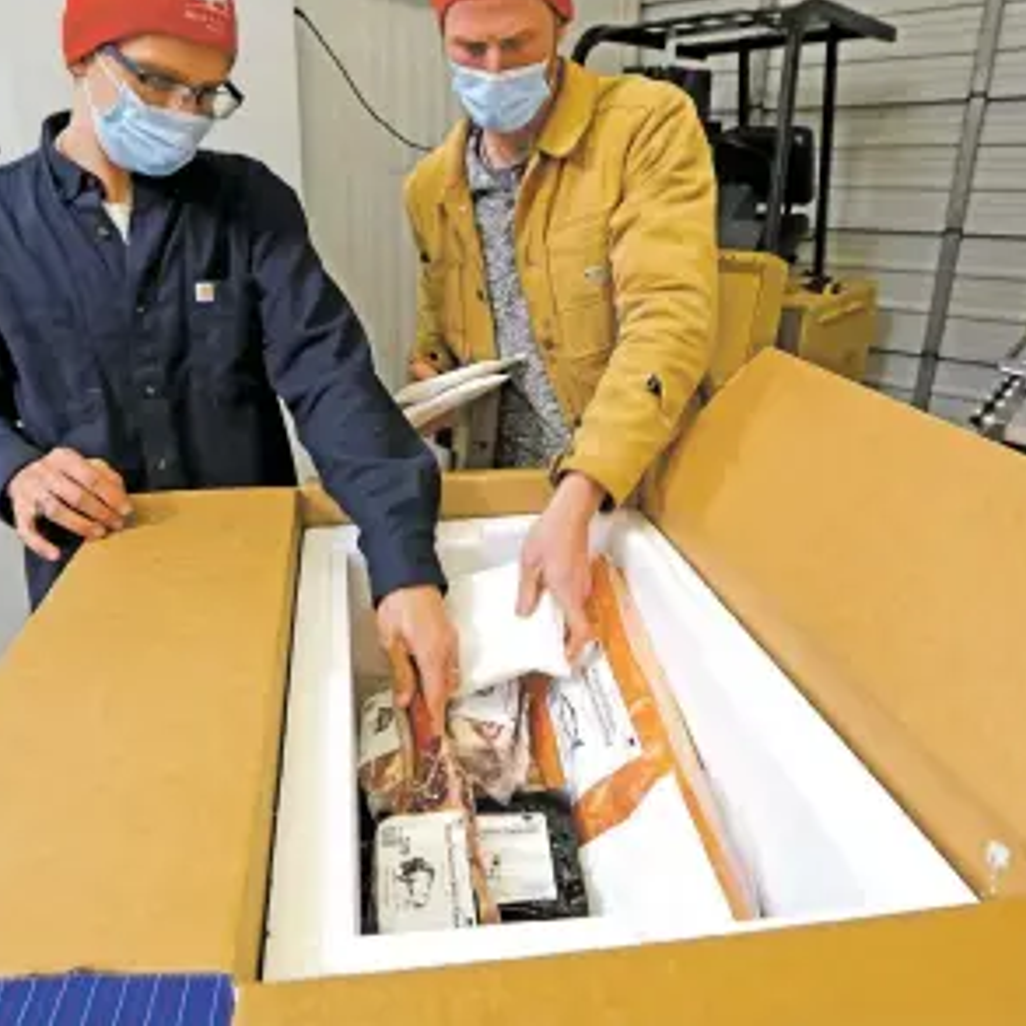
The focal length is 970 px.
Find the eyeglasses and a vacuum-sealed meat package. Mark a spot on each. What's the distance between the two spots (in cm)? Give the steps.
Eyeglasses: pixel (183, 92), depth ≈ 93.2 cm
Vacuum-sealed meat package: pixel (635, 779), depth ≈ 72.0 cm
Offset in the image plane ≈ 70.9 cm
Depth offset = 93.2 − 72.0 = 21.2 cm
Straight-line distance = √(offset in the image plane² + depth offset²) = √(70.9² + 21.2²) = 74.0 cm
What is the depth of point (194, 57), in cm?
92.2
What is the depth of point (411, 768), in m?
0.74
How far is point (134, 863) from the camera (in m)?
0.51
